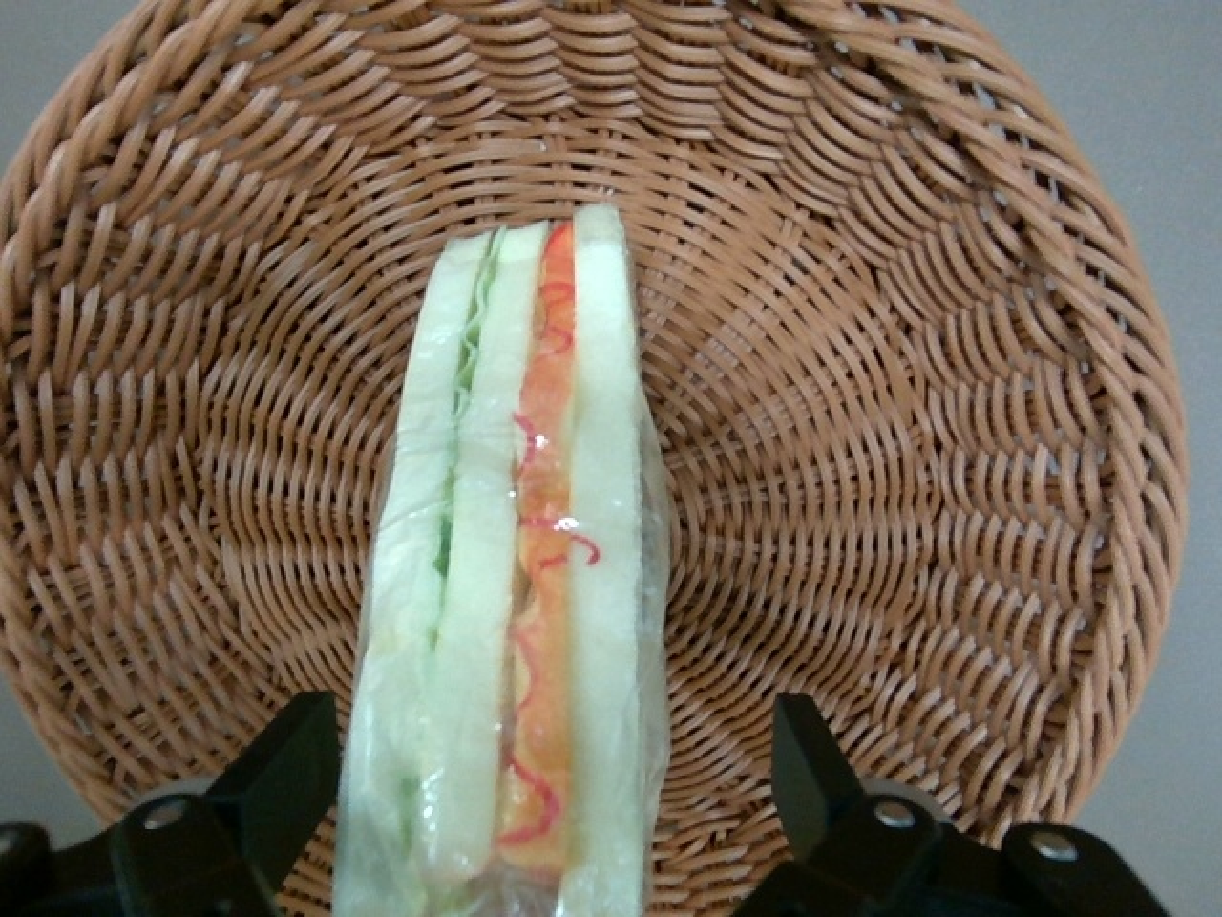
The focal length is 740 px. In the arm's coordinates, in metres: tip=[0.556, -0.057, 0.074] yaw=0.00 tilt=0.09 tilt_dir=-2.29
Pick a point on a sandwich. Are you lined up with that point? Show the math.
Sandwich: pixel (516, 574)
Where the gripper would land: (561, 705)
Error right in the image ≈ -0.003 m
Error up in the image ≈ 0.041 m
Image right, in the arm's axes = (cos(yaw), sin(yaw)) = (cos(0.00), sin(0.00)) = (1.000, 0.000)
Image up, in the arm's axes = (-sin(yaw), cos(yaw)) = (0.000, 1.000)
Move = error right · image right + error up · image up = -0.003 · (1.000, 0.000) + 0.041 · (0.000, 1.000) = (-0.003, 0.041) m
Target = tip + move = (0.556, -0.057) + (-0.003, 0.041) = (0.553, -0.016) m
Length of the move = √((-0.003)² + 0.041²) = 0.041 m
Lined up (within 0.02 m)? 0.041 ≥ 0.02, so no
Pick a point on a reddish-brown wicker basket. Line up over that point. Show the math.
Reddish-brown wicker basket: pixel (917, 383)
Where the gripper would land: (561, 705)
Error right in the image ≈ 0.093 m
Error up in the image ≈ 0.064 m
Image right, in the arm's axes = (cos(yaw), sin(yaw)) = (cos(0.00), sin(0.00)) = (1.000, 0.000)
Image up, in the arm's axes = (-sin(yaw), cos(yaw)) = (0.000, 1.000)
Move = error right · image right + error up · image up = 0.093 · (1.000, 0.000) + 0.064 · (0.000, 1.000) = (0.093, 0.064) m
Target = tip + move = (0.556, -0.057) + (0.093, 0.064) = (0.649, 0.007) m
Length of the move = √(0.093² + 0.064²) = 0.113 m
Lined up to begin with (within 0.02 m)? 0.113 ≥ 0.02, so no
